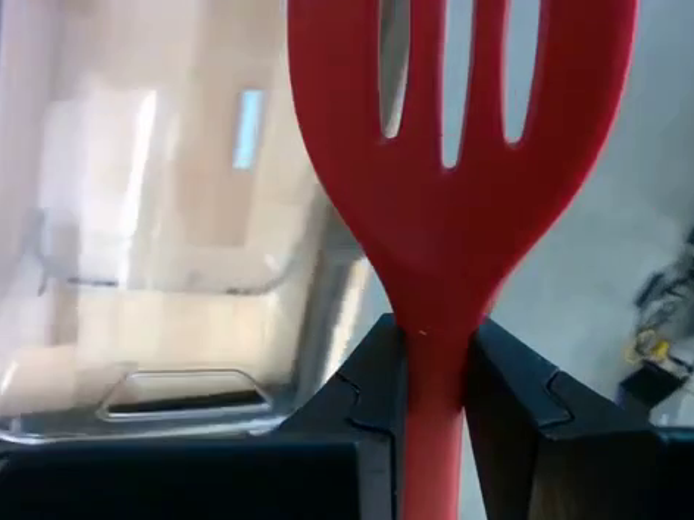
What is the distance between the camera and pixel (x=430, y=162)? I need it in m. Number only.
0.088

What's the camera depth reading for pixel (x=431, y=156)? I need it in m. Number only.
0.088

Taking depth into account, what's the distance between pixel (x=419, y=338) and pixel (x=430, y=162)? I need it in m. Number only.
0.033

Which is more close to camera, pixel (x=643, y=168) or pixel (x=419, y=338)?
pixel (x=419, y=338)

distance camera pixel (x=250, y=243)
I need it in m. Number only.
0.315

how far away is pixel (x=631, y=103) from the camera in this shot
I need it in m. Number only.
1.622

Tell me how far into the scene pixel (x=246, y=172) sits, measured from the camera. I need it in m. Number only.
0.293

